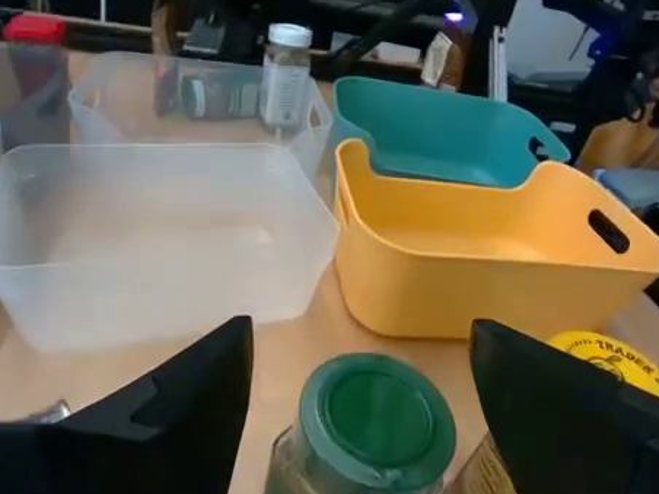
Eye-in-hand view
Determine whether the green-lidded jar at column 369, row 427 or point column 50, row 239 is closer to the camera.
The green-lidded jar at column 369, row 427.
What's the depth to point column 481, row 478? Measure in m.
0.187 m.
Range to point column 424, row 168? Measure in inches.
20.5 in.
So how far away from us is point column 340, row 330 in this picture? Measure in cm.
30.7 cm.
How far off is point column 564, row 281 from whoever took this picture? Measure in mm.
279 mm.
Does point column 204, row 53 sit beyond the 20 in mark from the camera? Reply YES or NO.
YES.
